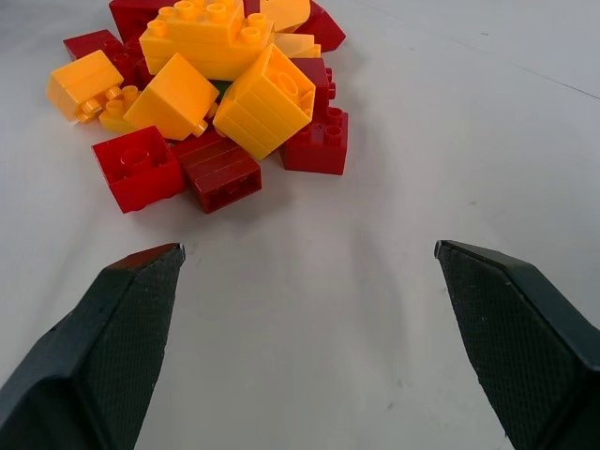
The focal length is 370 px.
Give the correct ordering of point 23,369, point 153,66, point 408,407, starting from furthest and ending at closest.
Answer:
point 153,66 > point 408,407 > point 23,369

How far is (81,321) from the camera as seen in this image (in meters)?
0.061

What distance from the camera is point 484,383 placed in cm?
7.8

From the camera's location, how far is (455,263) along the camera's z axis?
0.309ft

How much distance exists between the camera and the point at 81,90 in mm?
180

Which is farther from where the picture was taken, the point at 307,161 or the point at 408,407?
the point at 307,161

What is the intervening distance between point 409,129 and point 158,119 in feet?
0.442

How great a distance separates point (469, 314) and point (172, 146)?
5.54 inches

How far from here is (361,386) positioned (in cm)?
12.9

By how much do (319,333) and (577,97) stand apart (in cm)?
23.6

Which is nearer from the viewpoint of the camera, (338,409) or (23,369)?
(23,369)

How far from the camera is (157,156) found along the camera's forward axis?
16.0 cm

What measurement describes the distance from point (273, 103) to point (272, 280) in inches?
2.89

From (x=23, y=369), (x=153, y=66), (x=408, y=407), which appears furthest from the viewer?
(x=153, y=66)

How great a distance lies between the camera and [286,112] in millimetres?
155

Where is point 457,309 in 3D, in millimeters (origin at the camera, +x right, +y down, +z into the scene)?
(41, 22, 93)

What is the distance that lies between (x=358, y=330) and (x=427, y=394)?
1.25 inches

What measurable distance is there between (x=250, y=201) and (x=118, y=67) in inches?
4.16

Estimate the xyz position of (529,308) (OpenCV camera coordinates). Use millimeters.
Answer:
(41, 15, 65)

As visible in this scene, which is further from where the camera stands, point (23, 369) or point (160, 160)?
point (160, 160)

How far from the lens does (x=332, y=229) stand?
169 mm

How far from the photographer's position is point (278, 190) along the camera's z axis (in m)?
0.182

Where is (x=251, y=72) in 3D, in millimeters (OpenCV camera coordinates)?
(-18, -64, 157)
